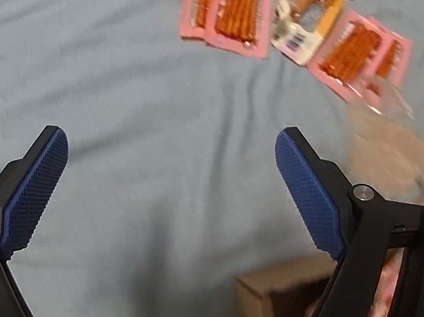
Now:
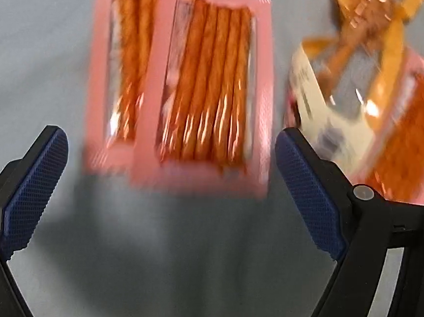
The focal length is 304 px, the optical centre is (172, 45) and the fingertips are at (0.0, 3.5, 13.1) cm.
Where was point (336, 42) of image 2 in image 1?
out of view
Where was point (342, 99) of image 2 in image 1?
[304, 22]
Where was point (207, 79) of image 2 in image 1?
[238, 4]
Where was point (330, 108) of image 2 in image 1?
[297, 23]
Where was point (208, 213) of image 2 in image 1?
[238, 61]
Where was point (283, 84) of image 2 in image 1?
[274, 12]
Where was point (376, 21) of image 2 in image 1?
out of view
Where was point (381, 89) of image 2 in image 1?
[326, 20]
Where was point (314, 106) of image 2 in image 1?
[288, 20]
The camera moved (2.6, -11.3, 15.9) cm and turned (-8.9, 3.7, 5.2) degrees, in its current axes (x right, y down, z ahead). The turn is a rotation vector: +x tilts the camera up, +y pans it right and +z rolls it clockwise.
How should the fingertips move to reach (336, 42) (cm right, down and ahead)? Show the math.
In image 1: out of view, so can't triangulate
Depth by eye ≈ 14.6 cm
Right of the camera ≈ 8.8 cm
Down from the camera ≈ -0.2 cm
Offset = (right, down, depth) - fingertips = (8.8, -0.2, 14.6) - (0.0, 3.5, 13.1) = (8.8, -3.7, 1.5) cm
Between the fingers? no
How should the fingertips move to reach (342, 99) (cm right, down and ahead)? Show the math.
In image 1: (304, 22)
Lens distortion: too large to triangulate
Depth by eye ≈ 13.9 cm
Right of the camera ≈ 8.9 cm
Down from the camera ≈ 2.8 cm
Offset = (right, down, depth) - fingertips = (8.9, 2.8, 13.9) - (0.0, 3.5, 13.1) = (8.9, -0.7, 0.8) cm
Between the fingers? no
